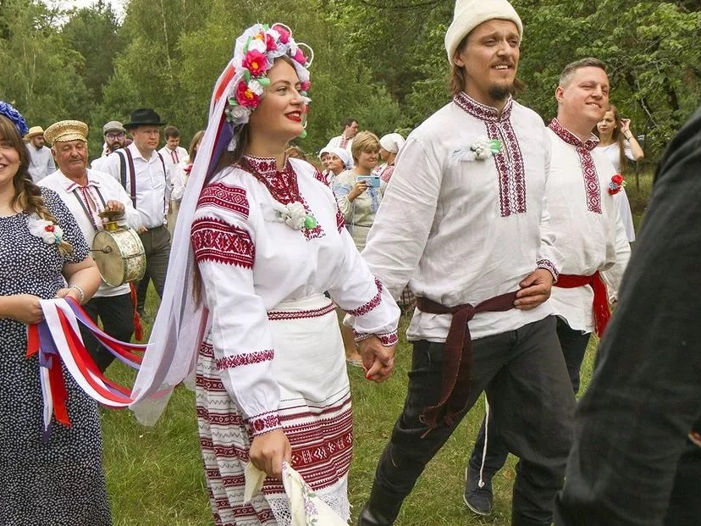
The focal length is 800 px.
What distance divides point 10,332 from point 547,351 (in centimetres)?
211

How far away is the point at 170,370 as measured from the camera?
2.84 meters

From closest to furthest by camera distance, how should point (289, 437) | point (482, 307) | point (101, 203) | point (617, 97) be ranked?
point (289, 437)
point (482, 307)
point (101, 203)
point (617, 97)

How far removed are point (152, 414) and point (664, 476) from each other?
2306mm

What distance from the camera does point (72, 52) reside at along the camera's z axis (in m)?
44.0

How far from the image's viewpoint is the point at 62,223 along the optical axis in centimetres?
322

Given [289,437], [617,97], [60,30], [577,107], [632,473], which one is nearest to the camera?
[632,473]

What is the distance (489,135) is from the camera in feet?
10.6

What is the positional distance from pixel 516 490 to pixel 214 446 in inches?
52.1

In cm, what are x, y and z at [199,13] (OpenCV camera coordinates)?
(-687, -1128, 3662)

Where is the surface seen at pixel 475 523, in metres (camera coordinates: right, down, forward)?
(0.63, 1.31, 4.01)

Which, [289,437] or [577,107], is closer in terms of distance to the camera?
[289,437]

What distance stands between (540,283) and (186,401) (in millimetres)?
3217

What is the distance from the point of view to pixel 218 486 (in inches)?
108

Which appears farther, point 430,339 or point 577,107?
point 577,107

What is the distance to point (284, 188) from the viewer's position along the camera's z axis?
2652mm

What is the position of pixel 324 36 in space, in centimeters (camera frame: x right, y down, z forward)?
(-104, -900, 3230)

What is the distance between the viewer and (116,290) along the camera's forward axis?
17.8 feet

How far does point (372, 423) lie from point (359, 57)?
40.7 feet

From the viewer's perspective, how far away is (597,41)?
11.7m

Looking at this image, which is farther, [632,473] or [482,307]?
[482,307]

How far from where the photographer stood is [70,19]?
166ft

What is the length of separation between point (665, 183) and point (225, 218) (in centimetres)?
157
